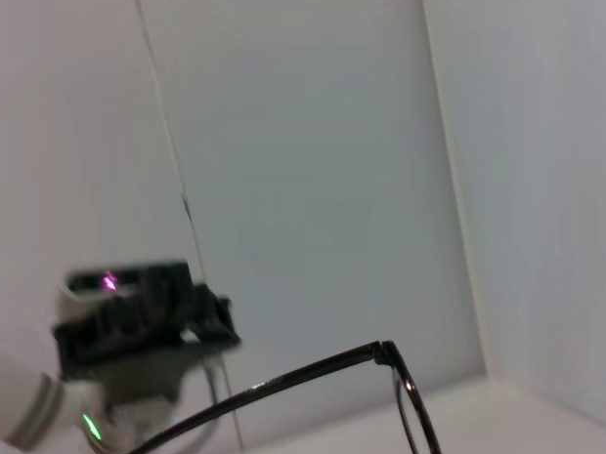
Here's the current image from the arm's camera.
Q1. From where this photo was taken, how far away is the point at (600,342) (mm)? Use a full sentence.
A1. The point at (600,342) sits 633 millimetres from the camera.

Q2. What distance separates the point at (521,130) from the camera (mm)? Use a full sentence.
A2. In camera coordinates, the point at (521,130) has a depth of 678 millimetres.

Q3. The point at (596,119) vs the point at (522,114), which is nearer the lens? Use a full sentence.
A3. The point at (596,119) and the point at (522,114) differ in depth, and the closer of them is the point at (596,119).

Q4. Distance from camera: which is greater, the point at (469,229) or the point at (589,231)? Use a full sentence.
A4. Of the point at (469,229) and the point at (589,231), the more distant from the viewpoint is the point at (469,229).

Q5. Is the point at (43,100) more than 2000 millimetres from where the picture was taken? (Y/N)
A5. N

